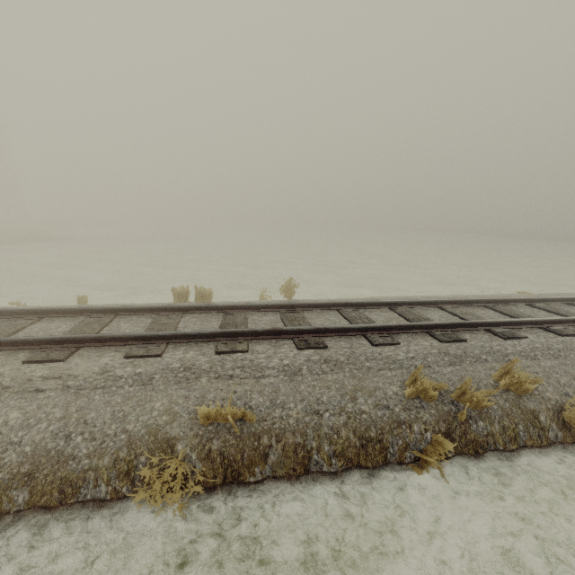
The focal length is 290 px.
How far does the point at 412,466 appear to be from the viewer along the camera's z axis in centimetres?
363

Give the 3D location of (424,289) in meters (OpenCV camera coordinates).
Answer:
(7.12, 0.12, 14.94)

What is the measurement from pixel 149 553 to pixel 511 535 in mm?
4131

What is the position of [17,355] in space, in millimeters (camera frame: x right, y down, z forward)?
(-4310, 1083, 4590)

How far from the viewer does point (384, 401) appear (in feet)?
13.3

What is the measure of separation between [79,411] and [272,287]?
439 inches

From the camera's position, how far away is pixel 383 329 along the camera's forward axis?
578 centimetres

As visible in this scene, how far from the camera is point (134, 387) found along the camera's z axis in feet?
13.5

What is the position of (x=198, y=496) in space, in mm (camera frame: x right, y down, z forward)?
(-1009, 2357, 3244)

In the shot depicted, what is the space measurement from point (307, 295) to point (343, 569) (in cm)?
1056

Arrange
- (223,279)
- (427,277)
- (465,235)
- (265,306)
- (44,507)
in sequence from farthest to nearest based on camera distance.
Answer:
(465,235), (427,277), (223,279), (265,306), (44,507)

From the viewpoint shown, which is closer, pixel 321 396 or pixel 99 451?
pixel 99 451

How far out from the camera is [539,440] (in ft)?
13.3

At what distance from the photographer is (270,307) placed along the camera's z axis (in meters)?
6.89

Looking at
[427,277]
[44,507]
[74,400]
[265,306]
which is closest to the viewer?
[44,507]

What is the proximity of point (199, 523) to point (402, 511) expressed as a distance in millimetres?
2407

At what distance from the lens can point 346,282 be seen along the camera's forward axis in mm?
15977

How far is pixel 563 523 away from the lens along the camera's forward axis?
11.7 feet

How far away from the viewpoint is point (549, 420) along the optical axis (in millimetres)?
4164

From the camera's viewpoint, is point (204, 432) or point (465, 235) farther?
point (465, 235)

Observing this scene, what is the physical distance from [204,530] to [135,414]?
60.7 inches

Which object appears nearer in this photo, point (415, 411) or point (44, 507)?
point (44, 507)
